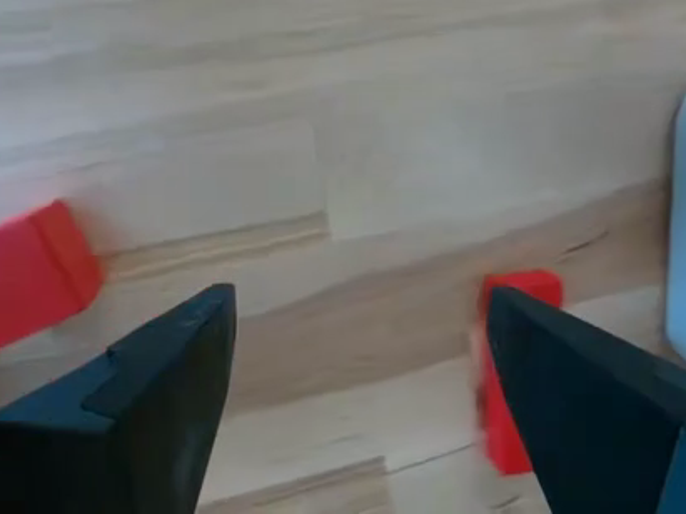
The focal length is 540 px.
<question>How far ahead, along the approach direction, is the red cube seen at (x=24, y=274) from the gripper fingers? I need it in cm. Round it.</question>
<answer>Approx. 4cm.</answer>
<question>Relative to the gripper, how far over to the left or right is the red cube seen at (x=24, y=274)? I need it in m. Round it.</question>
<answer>0.09m to the left.</answer>
